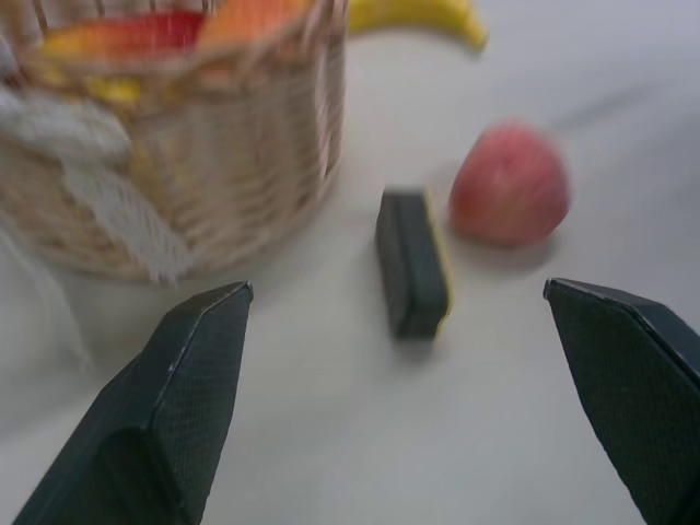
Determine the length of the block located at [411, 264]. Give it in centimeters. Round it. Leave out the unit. 7
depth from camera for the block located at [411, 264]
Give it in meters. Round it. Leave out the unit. 0.19
